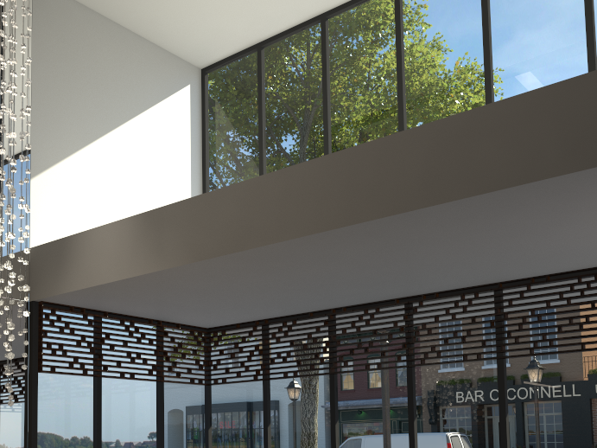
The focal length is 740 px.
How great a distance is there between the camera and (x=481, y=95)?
7104 millimetres

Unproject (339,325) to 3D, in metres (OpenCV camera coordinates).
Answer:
(0.42, 1.01, 7.44)

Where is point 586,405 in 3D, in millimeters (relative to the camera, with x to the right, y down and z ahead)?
(2296, 1427, 5860)

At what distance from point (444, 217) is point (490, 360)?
2230 mm

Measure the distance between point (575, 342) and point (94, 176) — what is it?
4838 mm

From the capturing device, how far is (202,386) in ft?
27.2

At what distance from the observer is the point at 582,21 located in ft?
22.0

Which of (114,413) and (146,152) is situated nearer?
(114,413)

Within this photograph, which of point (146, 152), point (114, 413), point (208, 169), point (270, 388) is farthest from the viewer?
point (208, 169)

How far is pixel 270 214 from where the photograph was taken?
5.20 metres

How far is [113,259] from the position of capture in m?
6.13

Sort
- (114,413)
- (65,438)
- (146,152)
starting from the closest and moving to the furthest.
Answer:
(65,438)
(114,413)
(146,152)

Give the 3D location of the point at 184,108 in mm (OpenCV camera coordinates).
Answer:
(-1326, -1299, 9054)

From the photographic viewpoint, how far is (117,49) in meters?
8.39

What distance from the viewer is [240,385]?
8.04m

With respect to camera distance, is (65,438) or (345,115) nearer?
(65,438)

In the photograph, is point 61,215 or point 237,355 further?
point 237,355

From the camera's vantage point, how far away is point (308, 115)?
27.2 feet

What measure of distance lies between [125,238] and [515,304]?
3279 millimetres

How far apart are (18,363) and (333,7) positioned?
15.8 feet

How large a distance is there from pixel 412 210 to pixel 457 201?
0.27m

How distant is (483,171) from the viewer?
432 centimetres

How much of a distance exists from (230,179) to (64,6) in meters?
2.40
